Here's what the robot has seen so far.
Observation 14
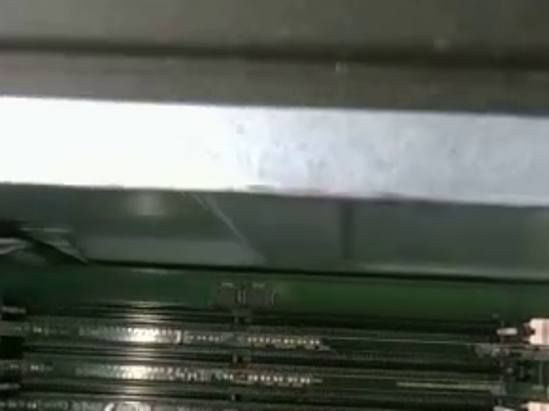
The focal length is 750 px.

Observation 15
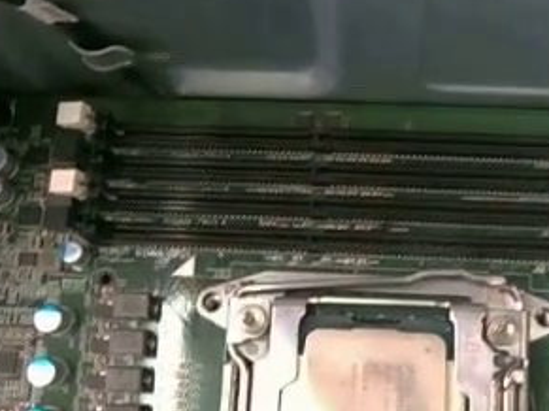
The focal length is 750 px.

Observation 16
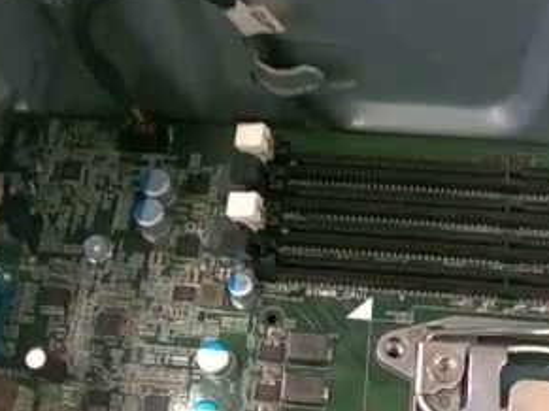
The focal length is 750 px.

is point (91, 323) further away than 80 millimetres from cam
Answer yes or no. Yes.
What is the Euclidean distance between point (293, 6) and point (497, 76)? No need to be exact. Somewhere around 55 millimetres.
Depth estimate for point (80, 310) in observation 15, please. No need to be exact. I'd say 219 millimetres.
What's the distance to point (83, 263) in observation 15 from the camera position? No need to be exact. That's 221 millimetres.
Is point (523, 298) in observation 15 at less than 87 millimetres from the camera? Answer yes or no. No.
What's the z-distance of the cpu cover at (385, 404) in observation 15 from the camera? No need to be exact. Maybe 193 millimetres.
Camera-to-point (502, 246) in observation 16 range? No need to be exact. It's roughly 194 millimetres from the lens.
